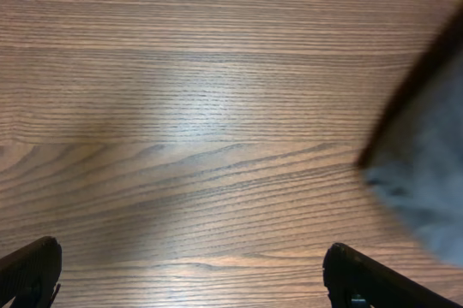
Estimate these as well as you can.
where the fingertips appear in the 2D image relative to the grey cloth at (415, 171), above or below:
below
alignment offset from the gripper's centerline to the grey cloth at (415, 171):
right: 23 centimeters, then down: 7 centimeters
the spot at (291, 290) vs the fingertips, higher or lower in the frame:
lower
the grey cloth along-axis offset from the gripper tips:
17 centimeters
